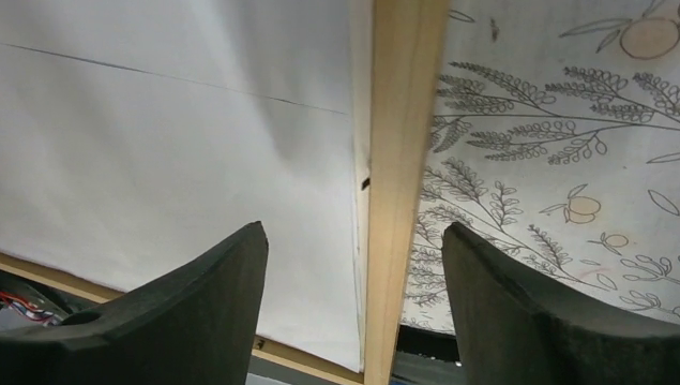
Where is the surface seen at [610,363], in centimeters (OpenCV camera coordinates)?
(2.9, 1.8, 4.8)

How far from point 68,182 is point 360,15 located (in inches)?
8.11

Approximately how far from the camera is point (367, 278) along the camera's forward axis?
0.212 meters

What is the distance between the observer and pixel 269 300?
286 mm

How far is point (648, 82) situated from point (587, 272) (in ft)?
0.282

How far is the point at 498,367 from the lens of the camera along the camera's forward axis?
3.49 inches

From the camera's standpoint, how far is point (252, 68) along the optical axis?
0.476ft

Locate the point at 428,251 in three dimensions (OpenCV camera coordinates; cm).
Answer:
(3.7, 2.4, 19.4)

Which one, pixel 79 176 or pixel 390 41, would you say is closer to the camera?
pixel 390 41

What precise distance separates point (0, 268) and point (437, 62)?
41.0 centimetres

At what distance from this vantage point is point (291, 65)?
139mm

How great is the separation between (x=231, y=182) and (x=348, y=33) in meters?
0.099

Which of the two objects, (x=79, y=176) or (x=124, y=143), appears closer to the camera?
(x=124, y=143)

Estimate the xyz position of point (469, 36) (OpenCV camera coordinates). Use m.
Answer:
(0.033, -0.039, 0.115)

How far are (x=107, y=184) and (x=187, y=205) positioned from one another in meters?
0.047

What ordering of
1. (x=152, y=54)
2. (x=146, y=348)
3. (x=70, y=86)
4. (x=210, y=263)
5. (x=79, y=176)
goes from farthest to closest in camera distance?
(x=79, y=176), (x=70, y=86), (x=152, y=54), (x=210, y=263), (x=146, y=348)

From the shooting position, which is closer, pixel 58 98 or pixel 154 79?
pixel 154 79

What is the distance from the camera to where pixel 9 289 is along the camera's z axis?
0.448m

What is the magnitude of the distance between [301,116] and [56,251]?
268mm

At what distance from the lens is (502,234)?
0.169 meters

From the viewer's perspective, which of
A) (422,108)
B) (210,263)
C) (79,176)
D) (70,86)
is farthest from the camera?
(79,176)

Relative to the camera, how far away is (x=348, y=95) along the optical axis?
0.462 ft

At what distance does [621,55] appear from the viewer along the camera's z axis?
0.346ft
